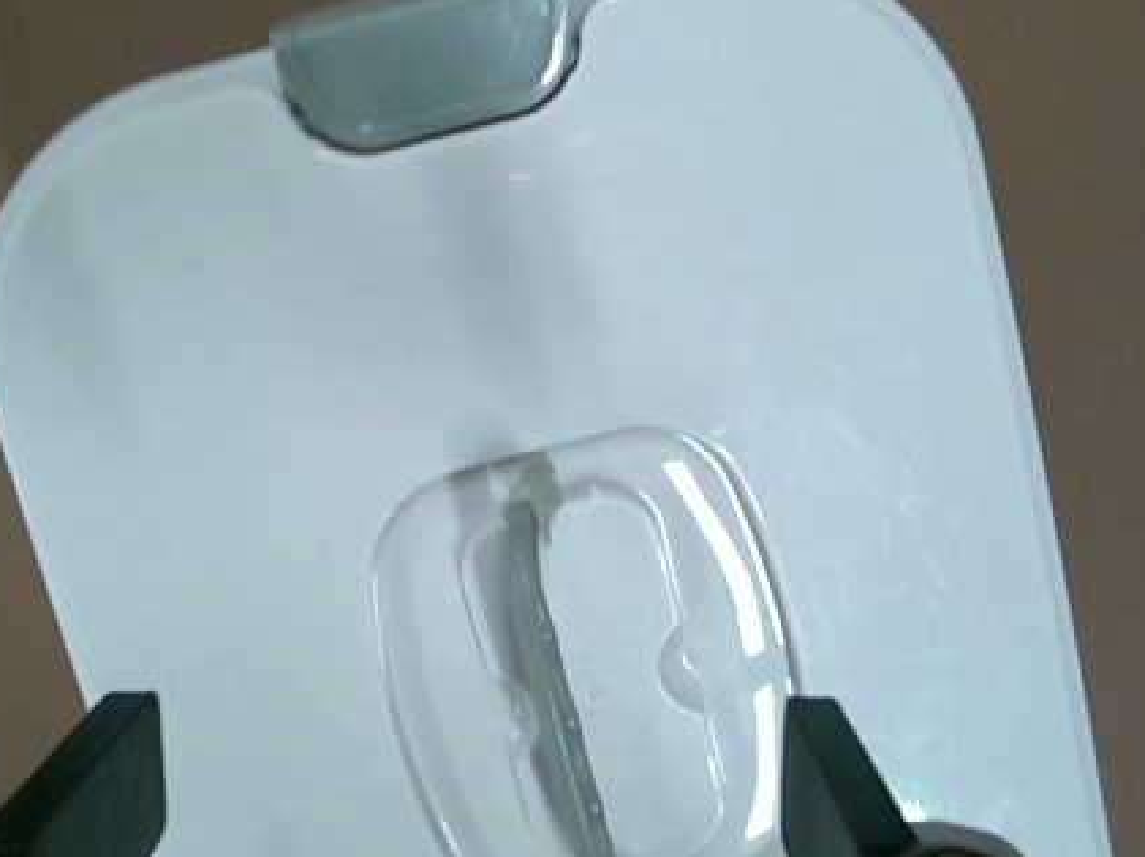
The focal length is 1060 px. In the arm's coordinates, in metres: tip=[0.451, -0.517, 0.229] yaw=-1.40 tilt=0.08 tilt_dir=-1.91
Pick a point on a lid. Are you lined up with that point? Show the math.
Lid: at (471, 463)
Where the gripper would land: (470, 569)
Error right in the image: about 0.001 m
Error up in the image: about 0.026 m
Image right, in the arm's axes = (cos(yaw), sin(yaw)) = (cos(-1.40), sin(-1.40)) = (0.170, -0.985)
Image up, in the arm's axes = (-sin(yaw), cos(yaw)) = (0.985, 0.170)
Move = error right * image right + error up * image up = 0.001 * (0.170, -0.985) + 0.026 * (0.985, 0.170) = (0.026, 0.003) m
New position = tip + move = (0.451, -0.517) + (0.026, 0.003) = (0.477, -0.514) m
Length of the move = sqrt(0.026^2 + 0.003^2) = 0.026 m
Lined up (within 0.02 m)? 0.026 >= 0.02, so no
